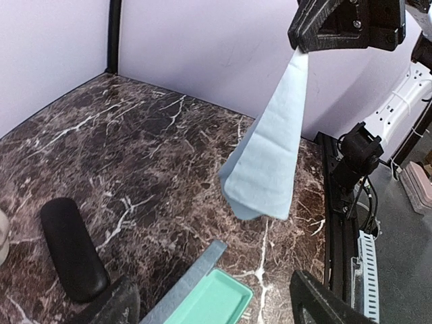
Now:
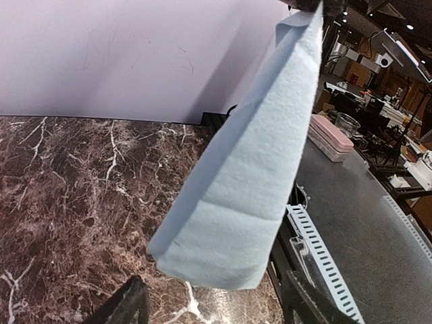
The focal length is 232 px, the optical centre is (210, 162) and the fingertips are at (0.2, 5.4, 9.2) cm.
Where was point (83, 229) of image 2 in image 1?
[199, 188]
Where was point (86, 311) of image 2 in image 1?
[180, 245]
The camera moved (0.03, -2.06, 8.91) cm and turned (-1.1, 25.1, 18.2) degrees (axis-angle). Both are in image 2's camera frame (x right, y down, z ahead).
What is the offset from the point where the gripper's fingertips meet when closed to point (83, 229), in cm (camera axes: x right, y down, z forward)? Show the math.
Match in image 1: (199, 188)
Lens distortion: too large to triangulate
Depth by eye ≈ 27.3 cm
Right of the camera ≈ -17.2 cm
Down from the camera ≈ 8.9 cm
Offset = (right, down, depth) − fingertips = (-17.2, 8.9, 27.3) − (0.2, 5.4, 9.2) = (-17.4, 3.5, 18.1) cm
If I closed now, would that point be between the fingertips? no
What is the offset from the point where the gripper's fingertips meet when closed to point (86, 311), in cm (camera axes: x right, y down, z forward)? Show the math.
Match in image 1: (180, 245)
Lens distortion: too large to triangulate
Depth by eye ≈ 19.2 cm
Right of the camera ≈ -13.6 cm
Down from the camera ≈ 16.2 cm
Offset = (right, down, depth) − fingertips = (-13.6, 16.2, 19.2) − (0.2, 5.4, 9.2) = (-13.8, 10.8, 10.0) cm
If I closed now, would that point be between the fingertips? no
